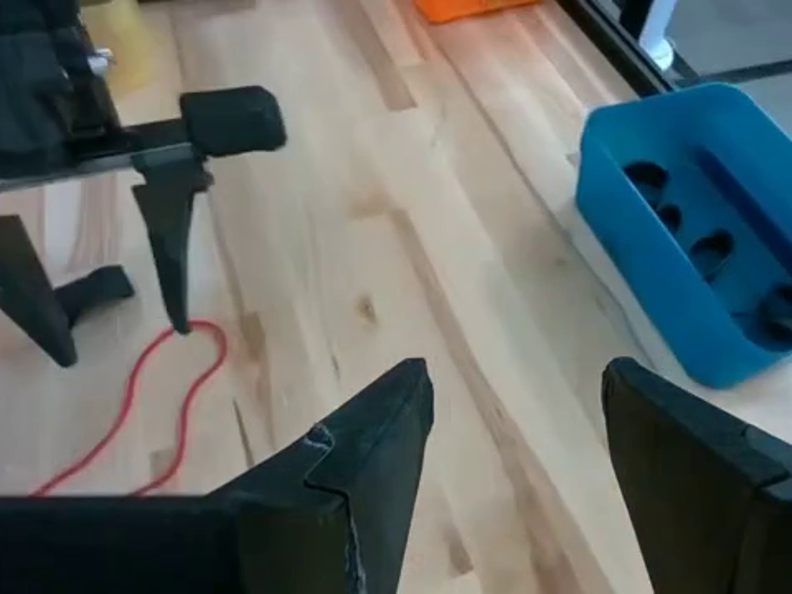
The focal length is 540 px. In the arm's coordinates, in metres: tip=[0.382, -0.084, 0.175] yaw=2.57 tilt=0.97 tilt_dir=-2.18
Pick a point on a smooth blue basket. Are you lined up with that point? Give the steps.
Smooth blue basket: pixel (749, 188)
Spot straight below the gripper: (474, 547)
Gap right in the image ≈ 0.192 m
Gap up in the image ≈ 0.230 m
Image right, in the arm's axes = (cos(yaw), sin(yaw)) = (cos(2.57), sin(2.57)) = (-0.841, 0.541)
Image up, in the arm's axes = (-sin(yaw), cos(yaw)) = (-0.541, -0.841)
Move = gap right · image right + gap up · image up = 0.192 · (-0.841, 0.541) + 0.230 · (-0.541, -0.841) = (-0.286, -0.090) m
Goal = tip + move = (0.382, -0.084) + (-0.286, -0.090) = (0.096, -0.174) m
Distance to move = √((-0.286)² + (-0.090)²) = 0.300 m
Lined up (within 0.02 m)? 0.300 ≥ 0.02, so no
